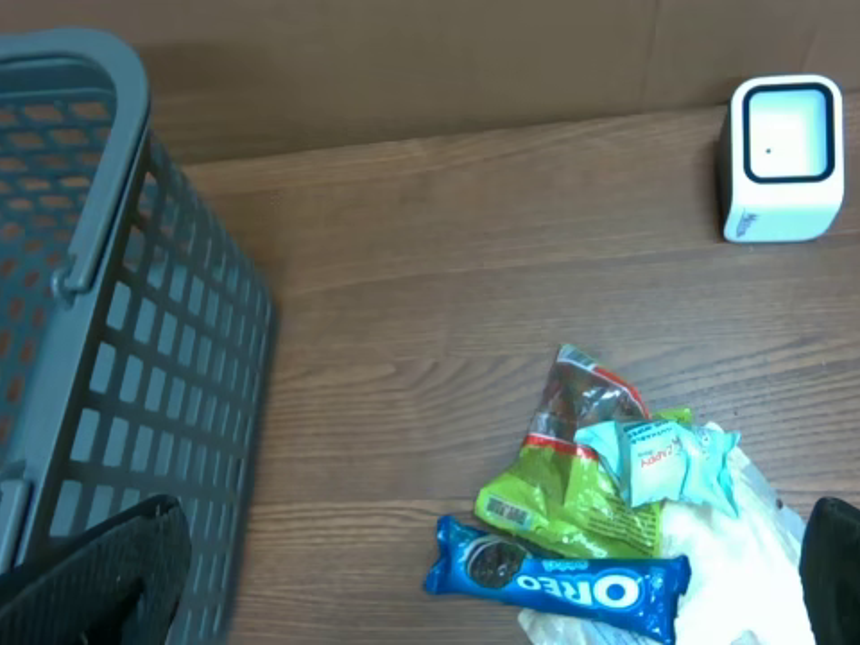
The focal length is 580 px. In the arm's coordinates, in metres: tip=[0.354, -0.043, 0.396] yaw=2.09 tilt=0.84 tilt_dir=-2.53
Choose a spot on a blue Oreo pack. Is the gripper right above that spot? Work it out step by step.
Blue Oreo pack: at (617, 592)
Going straight down, the gripper lands at: (534, 552)
Error right in the picture ≈ 0.056 m
Error up in the picture ≈ -0.025 m
Picture right, in the arm's axes = (cos(yaw), sin(yaw)) = (cos(2.09), sin(2.09)) = (-0.496, 0.868)
Picture up, in the arm's axes = (-sin(yaw), cos(yaw)) = (-0.868, -0.496)
Move = error right × picture right + error up × picture up = 0.056 × (-0.496, 0.868) + (-0.025) × (-0.868, -0.496) = (-0.006, 0.061) m
Goal = tip + move = (0.354, -0.043) + (-0.006, 0.061) = (0.348, 0.018) m
Length of the move = √((-0.006)² + 0.061²) = 0.061 m
Lined up (within 0.02 m)? 0.061 ≥ 0.02, so no
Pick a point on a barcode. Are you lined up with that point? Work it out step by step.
Barcode: at (502, 509)
Going straight down, the gripper lands at: (534, 552)
Error right in the picture ≈ -0.025 m
Error up in the picture ≈ 0.031 m
Picture right, in the arm's axes = (cos(yaw), sin(yaw)) = (cos(2.09), sin(2.09)) = (-0.496, 0.868)
Picture up, in the arm's axes = (-sin(yaw), cos(yaw)) = (-0.868, -0.496)
Move = error right × picture right + error up × picture up = -0.025 × (-0.496, 0.868) + 0.031 × (-0.868, -0.496) = (-0.015, -0.037) m
Goal = tip + move = (0.354, -0.043) + (-0.015, -0.037) = (0.339, -0.080) m
Length of the move = √((-0.015)² + (-0.037)²) = 0.040 m
Lined up (within 0.02 m)? 0.040 ≥ 0.02, so no
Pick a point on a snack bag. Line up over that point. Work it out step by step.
Snack bag: at (552, 502)
Going straight down, the gripper lands at: (534, 552)
Error right in the picture ≈ 0.015 m
Error up in the picture ≈ 0.036 m
Picture right, in the arm's axes = (cos(yaw), sin(yaw)) = (cos(2.09), sin(2.09)) = (-0.496, 0.868)
Picture up, in the arm's axes = (-sin(yaw), cos(yaw)) = (-0.868, -0.496)
Move = error right × picture right + error up × picture up = 0.015 × (-0.496, 0.868) + 0.036 × (-0.868, -0.496) = (-0.039, -0.005) m
Goal = tip + move = (0.354, -0.043) + (-0.039, -0.005) = (0.315, -0.048) m
Length of the move = √((-0.039)² + (-0.005)²) = 0.039 m
Lined up before moving (within 0.02 m)? 0.039 ≥ 0.02, so no
